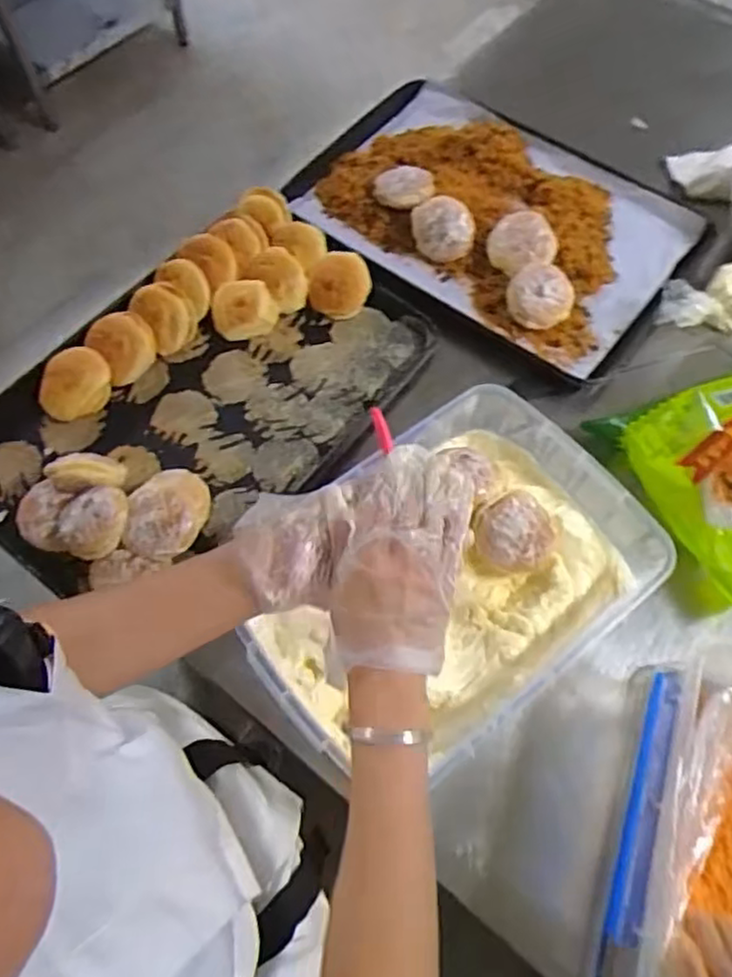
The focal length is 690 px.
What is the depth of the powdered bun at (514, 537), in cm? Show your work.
Edge pixels: (514, 490), (514, 574)
Real size ~ 9.0 cm
Size in the image = 574 - 490 = 84 px
Distance = focal length * real size / size in the image = 690 * 9.0 / 84 = 73.9 cm
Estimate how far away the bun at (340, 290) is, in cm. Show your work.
Edge pixels: (338, 251), (338, 320)
Real size ~ 9.8 cm
Size in the image = 320 - 251 = 69 px
Distance = focal length * real size / size in the image = 690 * 9.8 / 69 = 98.0 cm
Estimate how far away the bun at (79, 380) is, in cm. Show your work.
Edge pixels: (73, 347), (73, 421)
Real size ~ 9.5 cm
Size in the image = 421 - 347 = 74 px
Distance = focal length * real size / size in the image = 690 * 9.5 / 74 = 88.6 cm
